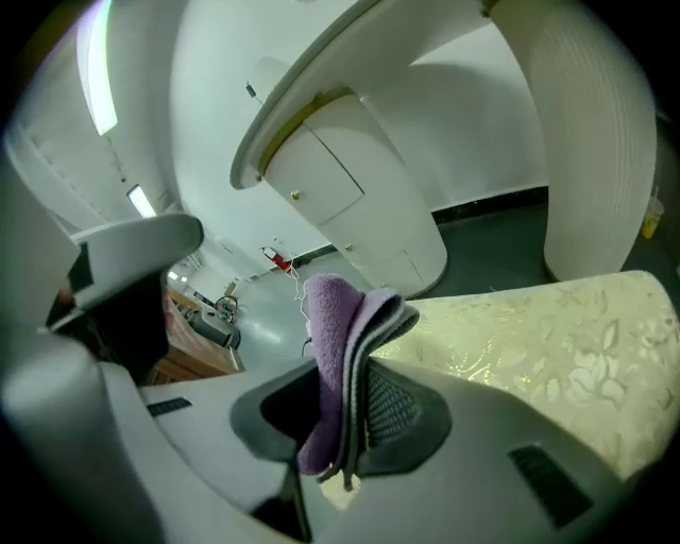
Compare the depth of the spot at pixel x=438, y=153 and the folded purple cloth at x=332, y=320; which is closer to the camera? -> folded purple cloth at x=332, y=320
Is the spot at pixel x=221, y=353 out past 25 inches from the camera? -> yes
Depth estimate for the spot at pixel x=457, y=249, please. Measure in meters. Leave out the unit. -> 0.647
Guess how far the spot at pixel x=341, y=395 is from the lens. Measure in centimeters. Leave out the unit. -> 8.2
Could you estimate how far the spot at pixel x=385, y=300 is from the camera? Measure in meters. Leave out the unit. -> 0.097
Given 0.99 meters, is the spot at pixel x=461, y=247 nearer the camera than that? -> yes
